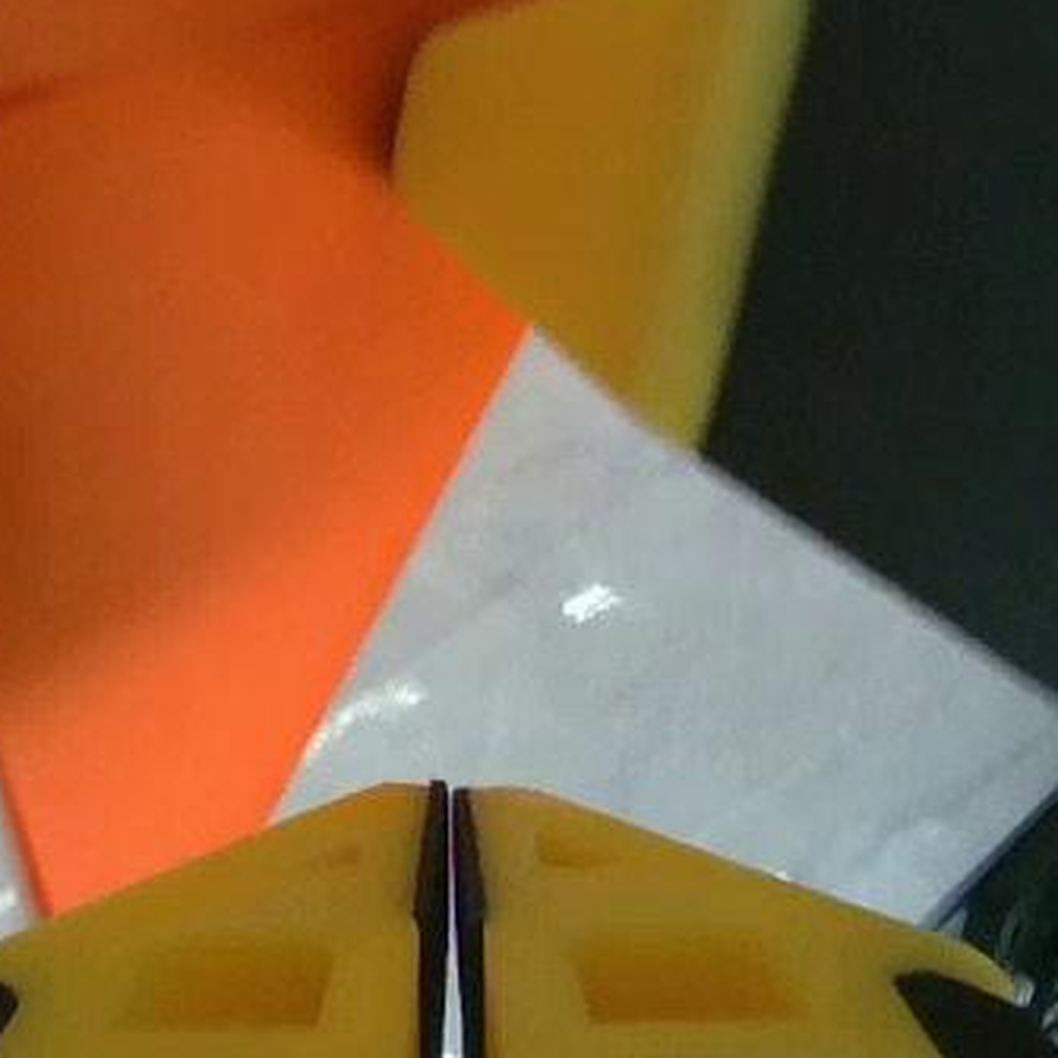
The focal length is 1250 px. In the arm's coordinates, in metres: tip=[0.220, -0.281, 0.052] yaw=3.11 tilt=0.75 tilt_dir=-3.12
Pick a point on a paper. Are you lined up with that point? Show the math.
Paper: at (210, 251)
Going straight down, the gripper lands at: (206, 656)
Error right in the image ≈ 0.004 m
Error up in the image ≈ 0.039 m
Image right, in the arm's axes = (cos(yaw), sin(yaw)) = (cos(3.11), sin(3.11)) = (-1.000, 0.032)
Image up, in the arm's axes = (-sin(yaw), cos(yaw)) = (-0.032, -1.000)
Move = error right · image right + error up · image up = 0.004 · (-1.000, 0.032) + 0.039 · (-0.032, -1.000) = (-0.005, -0.039) m
New position = tip + move = (0.220, -0.281) + (-0.005, -0.039) = (0.215, -0.320) m
Distance to move = √((-0.005)² + (-0.039)²) = 0.039 m
Lined up (within 0.02 m)? 0.039 ≥ 0.02, so no
